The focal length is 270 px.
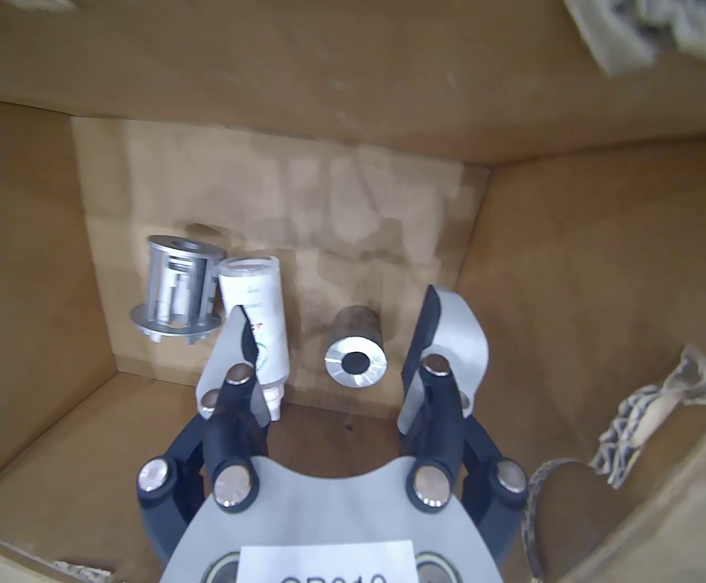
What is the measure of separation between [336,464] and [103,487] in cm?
15.2

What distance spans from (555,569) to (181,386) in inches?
10.72

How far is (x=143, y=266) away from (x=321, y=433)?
0.193 m

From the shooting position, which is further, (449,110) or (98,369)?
(98,369)

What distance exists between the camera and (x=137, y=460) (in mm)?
177

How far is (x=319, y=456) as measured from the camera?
0.203 meters

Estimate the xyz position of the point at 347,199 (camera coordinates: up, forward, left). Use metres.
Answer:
(0.059, 0.179, 0.000)

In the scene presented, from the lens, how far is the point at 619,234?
8.0 cm

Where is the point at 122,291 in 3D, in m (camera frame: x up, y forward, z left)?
(-0.003, 0.209, 0.181)

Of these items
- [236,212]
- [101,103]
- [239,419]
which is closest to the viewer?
[239,419]

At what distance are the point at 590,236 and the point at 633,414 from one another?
0.061m

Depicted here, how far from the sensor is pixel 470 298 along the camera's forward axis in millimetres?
179

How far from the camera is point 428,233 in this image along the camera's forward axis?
0.185 meters

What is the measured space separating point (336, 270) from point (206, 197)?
0.103 m

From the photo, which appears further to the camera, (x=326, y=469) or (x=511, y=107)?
(x=326, y=469)

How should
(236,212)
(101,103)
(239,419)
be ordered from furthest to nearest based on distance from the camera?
(236,212), (101,103), (239,419)

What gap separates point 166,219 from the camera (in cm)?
18.8

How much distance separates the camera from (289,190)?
0.178 m

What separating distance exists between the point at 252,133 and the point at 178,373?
8.18 inches

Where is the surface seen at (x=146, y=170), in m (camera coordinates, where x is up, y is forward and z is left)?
(0.080, 0.176, 0.137)

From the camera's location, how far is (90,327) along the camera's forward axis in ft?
0.678

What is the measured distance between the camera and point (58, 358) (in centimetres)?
18.4

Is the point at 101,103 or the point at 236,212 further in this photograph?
the point at 236,212
